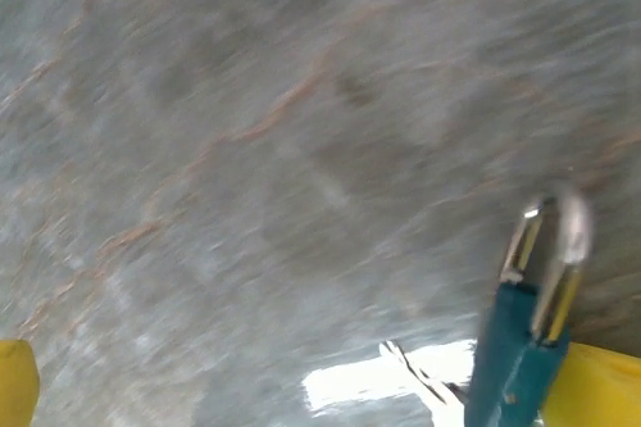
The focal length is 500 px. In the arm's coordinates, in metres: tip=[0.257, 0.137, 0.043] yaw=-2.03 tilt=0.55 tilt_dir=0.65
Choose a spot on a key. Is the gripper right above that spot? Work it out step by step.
Key: at (424, 385)
Where the gripper would land: (342, 306)
Offset right in the picture ≈ 0.020 m
Offset up in the picture ≈ -0.015 m
Picture right, in the arm's axes = (cos(yaw), sin(yaw)) = (cos(-2.03), sin(-2.03)) = (-0.443, -0.896)
Picture up, in the arm's axes = (-sin(yaw), cos(yaw)) = (0.896, -0.443)
Move = offset right × picture right + offset up × picture up = 0.020 × (-0.443, -0.896) + (-0.015) × (0.896, -0.443) = (-0.022, -0.011) m
Target = tip + move = (0.257, 0.137) + (-0.022, -0.011) = (0.235, 0.126) m
Distance to move = √((-0.022)² + (-0.011)²) = 0.025 m
Lined up (within 0.02 m)? 0.025 ≥ 0.02, so no
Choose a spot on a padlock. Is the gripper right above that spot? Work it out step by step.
Padlock: at (512, 375)
Where the gripper would land: (342, 306)
Offset right in the picture ≈ 0.038 m
Offset up in the picture ≈ 0.003 m
Picture right, in the arm's axes = (cos(yaw), sin(yaw)) = (cos(-2.03), sin(-2.03)) = (-0.443, -0.896)
Picture up, in the arm's axes = (-sin(yaw), cos(yaw)) = (0.896, -0.443)
Move = offset right × picture right + offset up × picture up = 0.038 × (-0.443, -0.896) + 0.003 × (0.896, -0.443) = (-0.014, -0.035) m
Target = tip + move = (0.257, 0.137) + (-0.014, -0.035) = (0.243, 0.102) m
Distance to move = √((-0.014)² + (-0.035)²) = 0.038 m
Lined up (within 0.02 m)? 0.038 ≥ 0.02, so no
